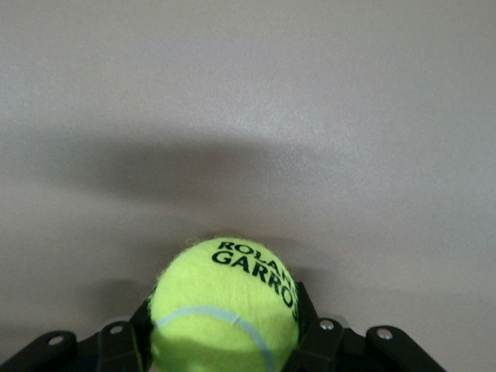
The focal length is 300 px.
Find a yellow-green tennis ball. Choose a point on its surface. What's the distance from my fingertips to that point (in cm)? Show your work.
Where the fingertips would meet: at (230, 296), depth ≈ 16.4 cm
Yellow-green tennis ball: at (225, 302), depth ≈ 11.0 cm
Ahead = object depth - fingertip depth = 11.0 - 16.4 = -5.4 cm
Right of the fingertips ≈ 0.2 cm
Down from the fingertips ≈ -1.7 cm
Total distance = √(ahead² + right² + down²) = √((-5.4)² + 0.2² + (-1.7)²) = 5.7 cm
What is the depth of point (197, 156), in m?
0.154
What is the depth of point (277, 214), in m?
0.159
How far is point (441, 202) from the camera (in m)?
0.162
